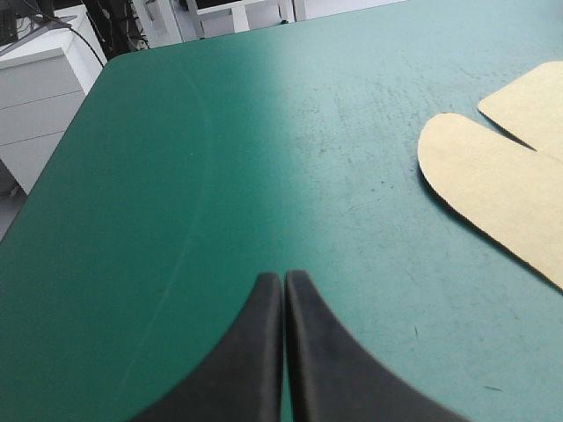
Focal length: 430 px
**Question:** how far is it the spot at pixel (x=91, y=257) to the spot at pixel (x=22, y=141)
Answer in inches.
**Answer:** about 56.3 inches

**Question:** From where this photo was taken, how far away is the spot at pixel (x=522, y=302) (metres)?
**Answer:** about 0.286 metres

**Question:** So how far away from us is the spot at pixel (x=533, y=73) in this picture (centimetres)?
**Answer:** about 48.4 centimetres

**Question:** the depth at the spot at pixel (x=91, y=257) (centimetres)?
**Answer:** about 38.6 centimetres

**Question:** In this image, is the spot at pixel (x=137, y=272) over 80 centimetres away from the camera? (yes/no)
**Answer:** no

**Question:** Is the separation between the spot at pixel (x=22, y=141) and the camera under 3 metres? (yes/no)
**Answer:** yes

